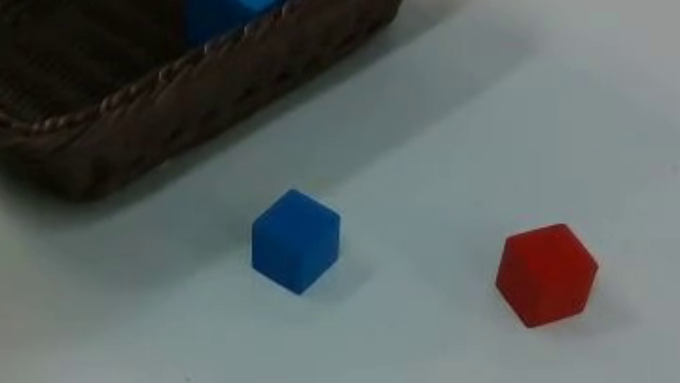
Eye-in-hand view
Q1. Confirm or deny: the small blue block at pixel (294,241) is wider than 7 centimetres.
(a) Yes
(b) No
A1. b

Q2. From this photo, how wide is the small red block at pixel (546,270)?
(a) 4.2 centimetres
(b) 2.3 centimetres
(c) 7.8 centimetres
A2. a

Q3. Compute the depth of the small blue block at pixel (294,241) in camera coordinates.
(a) 49.9 centimetres
(b) 100.8 centimetres
(c) 24.7 centimetres
(d) 12.2 centimetres
A3. a

